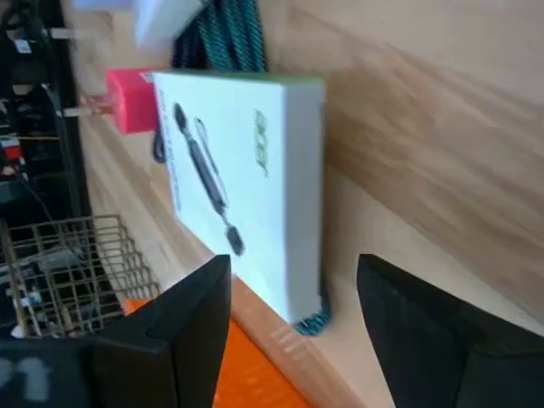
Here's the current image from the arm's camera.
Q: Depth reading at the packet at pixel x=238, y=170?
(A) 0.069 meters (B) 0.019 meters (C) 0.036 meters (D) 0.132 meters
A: (D)
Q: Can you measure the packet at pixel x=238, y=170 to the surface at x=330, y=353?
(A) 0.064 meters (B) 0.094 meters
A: (B)
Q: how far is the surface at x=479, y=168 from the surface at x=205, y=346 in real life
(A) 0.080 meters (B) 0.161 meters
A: (A)
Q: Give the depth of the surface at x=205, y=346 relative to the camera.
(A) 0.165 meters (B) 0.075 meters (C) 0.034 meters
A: (B)
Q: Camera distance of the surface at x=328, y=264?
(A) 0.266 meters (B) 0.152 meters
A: (B)
